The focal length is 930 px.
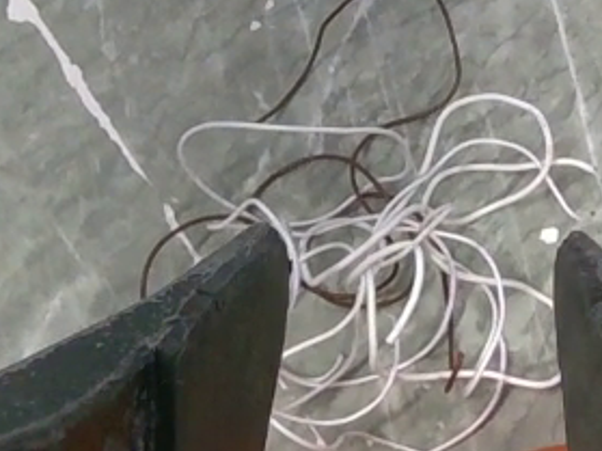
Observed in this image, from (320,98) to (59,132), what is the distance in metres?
0.100

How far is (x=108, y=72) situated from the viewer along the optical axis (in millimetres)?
378

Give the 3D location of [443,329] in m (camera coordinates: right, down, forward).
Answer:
(0.055, 0.039, 0.354)

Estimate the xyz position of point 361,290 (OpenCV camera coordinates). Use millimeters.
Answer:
(24, 24, 361)

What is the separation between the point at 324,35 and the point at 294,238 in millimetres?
84

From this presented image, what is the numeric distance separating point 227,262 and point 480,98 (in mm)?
264

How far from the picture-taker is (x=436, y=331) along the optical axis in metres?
0.359

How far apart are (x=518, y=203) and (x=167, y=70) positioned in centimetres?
14.9

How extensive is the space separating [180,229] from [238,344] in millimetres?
250

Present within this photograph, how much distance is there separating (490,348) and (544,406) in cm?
3.0

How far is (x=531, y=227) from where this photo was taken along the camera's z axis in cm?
36.5

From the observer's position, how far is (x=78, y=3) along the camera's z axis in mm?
383

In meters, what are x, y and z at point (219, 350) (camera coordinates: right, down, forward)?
(-0.009, 0.014, 0.109)

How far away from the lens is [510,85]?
0.374 m

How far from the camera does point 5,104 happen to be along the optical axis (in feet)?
1.235

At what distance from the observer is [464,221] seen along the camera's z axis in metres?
0.364

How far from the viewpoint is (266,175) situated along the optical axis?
370 mm

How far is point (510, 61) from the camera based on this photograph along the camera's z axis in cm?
37.6
